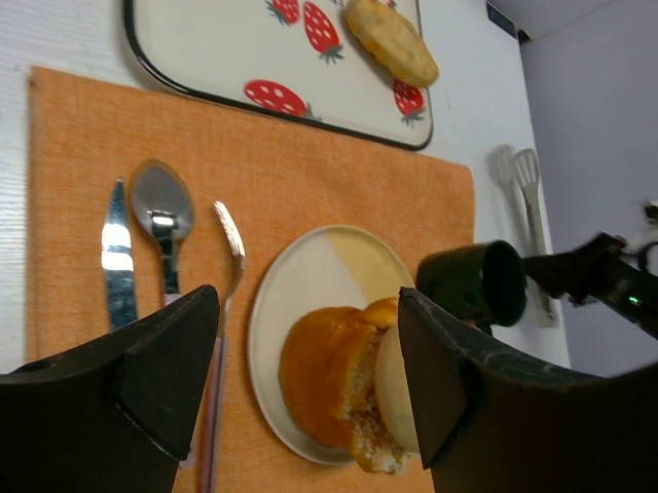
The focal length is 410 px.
how far is the plate @ <308, 273> away from the gripper tips
(A) 7.9 inches
(B) 4.3 inches
(A)
